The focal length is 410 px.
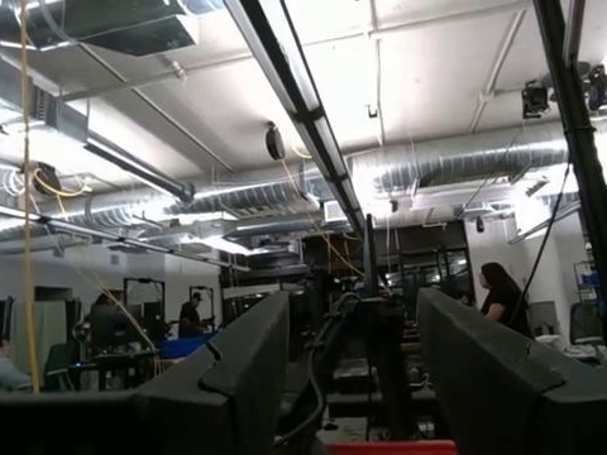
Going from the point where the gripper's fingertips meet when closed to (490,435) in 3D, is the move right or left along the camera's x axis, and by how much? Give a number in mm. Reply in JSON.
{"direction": "right", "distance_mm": 20}

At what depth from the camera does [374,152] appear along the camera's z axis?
4238mm

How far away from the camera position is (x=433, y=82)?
3.353 meters

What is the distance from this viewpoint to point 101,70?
10.035 feet

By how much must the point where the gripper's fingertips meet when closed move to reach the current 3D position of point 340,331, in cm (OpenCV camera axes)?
(4.3, 13.5, 49.8)

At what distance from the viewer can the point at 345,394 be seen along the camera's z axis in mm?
1219

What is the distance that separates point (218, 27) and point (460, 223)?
410.5 centimetres

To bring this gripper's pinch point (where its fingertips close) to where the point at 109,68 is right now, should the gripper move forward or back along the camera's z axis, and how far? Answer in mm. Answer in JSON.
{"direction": "forward", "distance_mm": 2924}

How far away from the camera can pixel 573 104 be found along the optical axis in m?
0.711

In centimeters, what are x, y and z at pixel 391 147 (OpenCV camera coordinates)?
(90.8, -82.9, 422.0)

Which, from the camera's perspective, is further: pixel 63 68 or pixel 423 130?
pixel 423 130

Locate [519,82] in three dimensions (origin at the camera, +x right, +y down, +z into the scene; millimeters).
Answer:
(1807, -1214, 3382)

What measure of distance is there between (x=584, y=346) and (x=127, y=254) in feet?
18.294

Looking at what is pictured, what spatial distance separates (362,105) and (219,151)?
1596 mm

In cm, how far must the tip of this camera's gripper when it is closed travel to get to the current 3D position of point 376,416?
119.0

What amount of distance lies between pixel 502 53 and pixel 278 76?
1.992 metres

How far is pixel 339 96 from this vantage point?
3473 millimetres

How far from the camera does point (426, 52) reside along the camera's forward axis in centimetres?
301.8

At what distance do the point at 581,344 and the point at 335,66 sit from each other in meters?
3.614

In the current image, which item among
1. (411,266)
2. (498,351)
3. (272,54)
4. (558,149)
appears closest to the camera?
(498,351)

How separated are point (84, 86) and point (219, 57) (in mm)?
1126

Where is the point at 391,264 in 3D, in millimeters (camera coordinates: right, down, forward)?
(1174, 499, 5447)

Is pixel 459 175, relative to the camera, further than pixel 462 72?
Yes

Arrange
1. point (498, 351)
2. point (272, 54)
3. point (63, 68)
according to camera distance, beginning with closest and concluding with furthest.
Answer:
1. point (498, 351)
2. point (272, 54)
3. point (63, 68)

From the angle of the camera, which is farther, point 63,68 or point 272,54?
point 63,68

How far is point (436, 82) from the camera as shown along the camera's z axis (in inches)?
132.11

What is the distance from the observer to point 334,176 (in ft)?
10.885
